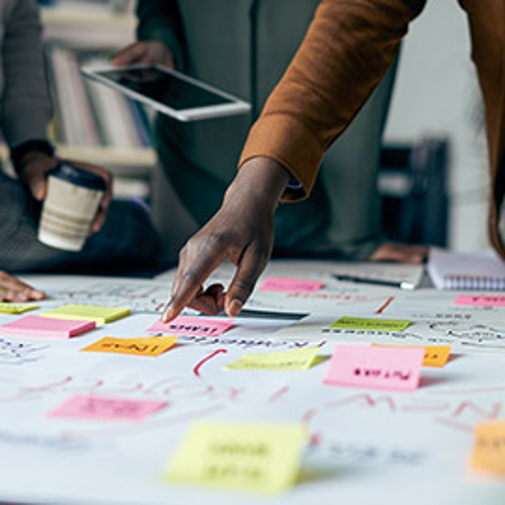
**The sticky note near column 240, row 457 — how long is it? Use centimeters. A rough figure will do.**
Roughly 9 cm.

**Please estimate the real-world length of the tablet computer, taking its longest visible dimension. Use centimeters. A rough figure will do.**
Roughly 22 cm.

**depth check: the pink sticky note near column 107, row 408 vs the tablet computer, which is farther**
The tablet computer.

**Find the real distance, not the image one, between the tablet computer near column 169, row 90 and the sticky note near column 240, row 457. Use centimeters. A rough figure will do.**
Roughly 90 cm.

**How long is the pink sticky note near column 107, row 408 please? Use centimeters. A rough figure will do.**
Roughly 8 cm.

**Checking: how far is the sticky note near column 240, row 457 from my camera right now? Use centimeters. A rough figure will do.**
Roughly 76 cm.

